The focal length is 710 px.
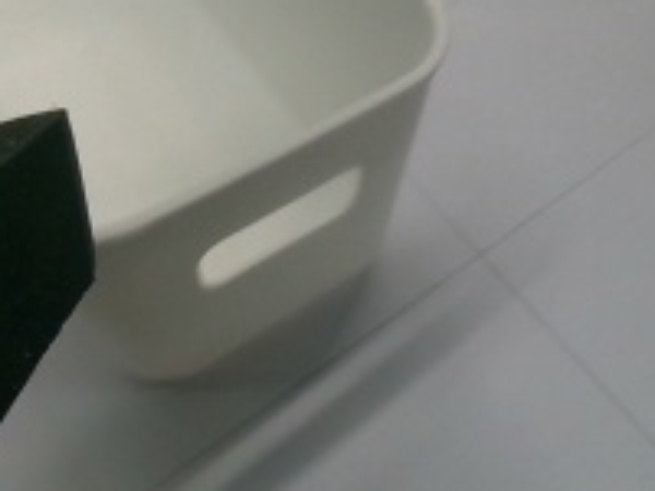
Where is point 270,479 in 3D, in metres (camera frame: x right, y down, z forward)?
(-0.014, 0.061, 0.194)

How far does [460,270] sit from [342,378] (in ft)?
0.166

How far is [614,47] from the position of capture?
270 millimetres

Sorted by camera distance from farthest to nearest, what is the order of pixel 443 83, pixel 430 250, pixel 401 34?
1. pixel 443 83
2. pixel 430 250
3. pixel 401 34

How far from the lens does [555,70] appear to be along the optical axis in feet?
0.863

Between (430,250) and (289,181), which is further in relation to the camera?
(430,250)

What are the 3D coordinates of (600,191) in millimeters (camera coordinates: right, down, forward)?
(94, -19, 237)

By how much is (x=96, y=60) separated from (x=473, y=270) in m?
0.154

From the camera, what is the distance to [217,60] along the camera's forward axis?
0.260m

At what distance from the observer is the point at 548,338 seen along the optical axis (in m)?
0.212

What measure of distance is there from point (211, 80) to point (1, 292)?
0.627 feet

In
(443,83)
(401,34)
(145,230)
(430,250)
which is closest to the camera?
(145,230)

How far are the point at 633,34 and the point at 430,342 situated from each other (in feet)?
0.523

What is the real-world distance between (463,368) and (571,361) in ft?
0.107

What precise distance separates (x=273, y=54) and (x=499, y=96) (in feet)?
0.279

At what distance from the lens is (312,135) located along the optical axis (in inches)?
5.12

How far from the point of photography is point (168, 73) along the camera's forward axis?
258 mm

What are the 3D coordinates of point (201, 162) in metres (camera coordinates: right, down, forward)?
(-0.041, -0.028, 0.240)

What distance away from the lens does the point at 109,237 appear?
12.0 centimetres

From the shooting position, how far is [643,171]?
0.241 metres

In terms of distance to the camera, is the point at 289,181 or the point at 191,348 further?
the point at 191,348

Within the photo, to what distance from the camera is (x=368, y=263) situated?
0.217 metres

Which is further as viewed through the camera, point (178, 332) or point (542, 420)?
point (542, 420)
